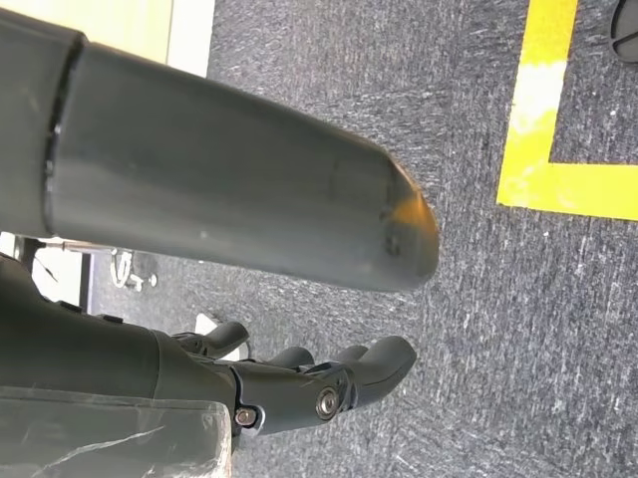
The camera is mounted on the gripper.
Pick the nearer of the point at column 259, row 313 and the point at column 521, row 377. point at column 521, row 377
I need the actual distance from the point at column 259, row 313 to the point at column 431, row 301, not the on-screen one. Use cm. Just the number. 44.1
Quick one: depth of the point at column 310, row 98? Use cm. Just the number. 83.2
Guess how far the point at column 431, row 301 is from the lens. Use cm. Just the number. 64.4
